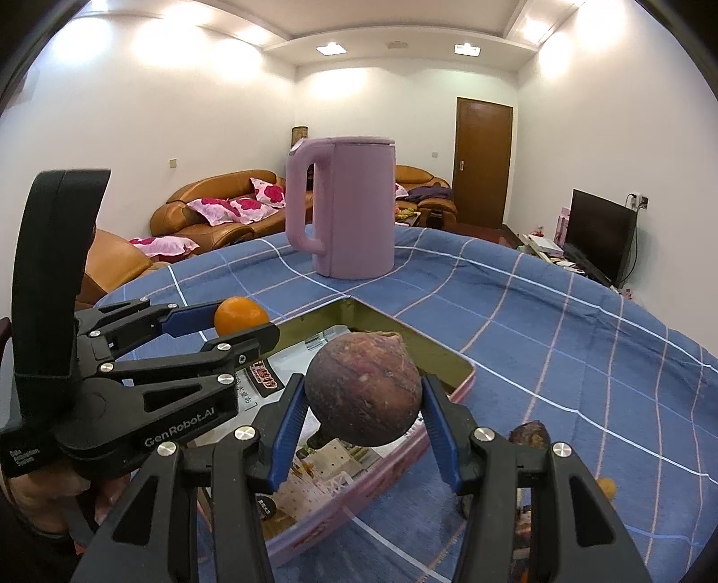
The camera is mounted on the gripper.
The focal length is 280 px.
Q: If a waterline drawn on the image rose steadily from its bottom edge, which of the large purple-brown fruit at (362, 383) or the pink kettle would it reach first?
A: The large purple-brown fruit
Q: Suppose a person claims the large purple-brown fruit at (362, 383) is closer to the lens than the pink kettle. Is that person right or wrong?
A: Right
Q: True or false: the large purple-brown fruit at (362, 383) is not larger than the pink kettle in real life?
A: True
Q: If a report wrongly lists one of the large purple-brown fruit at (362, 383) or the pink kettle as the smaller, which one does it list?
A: The pink kettle
